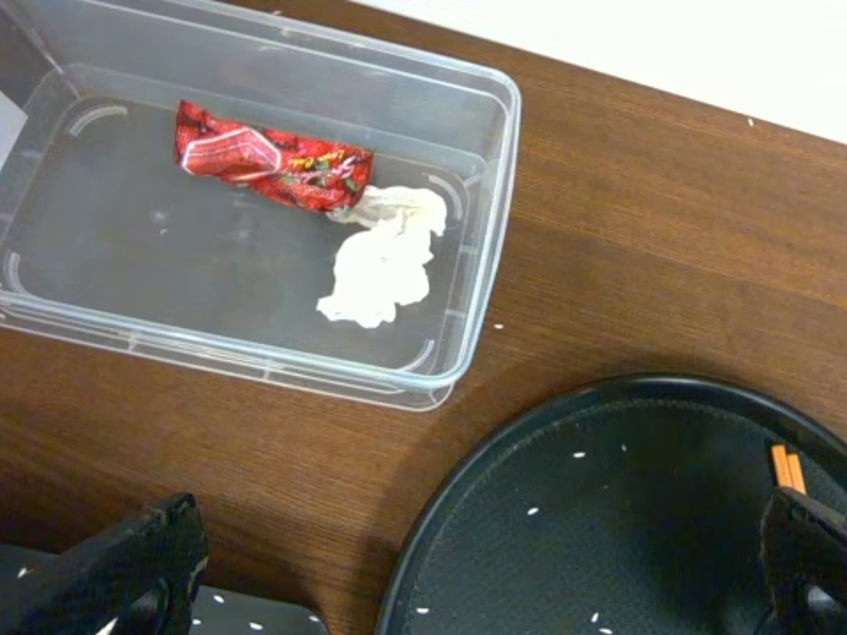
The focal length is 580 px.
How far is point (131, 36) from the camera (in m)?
0.359
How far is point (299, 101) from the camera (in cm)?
39.6
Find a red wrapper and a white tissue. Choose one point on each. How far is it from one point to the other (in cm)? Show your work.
Red wrapper: at (311, 173), depth ~ 38.0 cm
White tissue: at (401, 212), depth ~ 37.2 cm
Gap across the image ~ 6.7 cm
Depth gap = 38.0 - 37.2 = 0.8 cm
Distance = sqrt(gap across the image**2 + depth gap**2) = sqrt(6.7**2 + 0.8**2) = 6.7 cm
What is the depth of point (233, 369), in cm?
36.3
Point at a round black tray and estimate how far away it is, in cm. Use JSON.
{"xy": [584, 535], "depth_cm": 35.7}
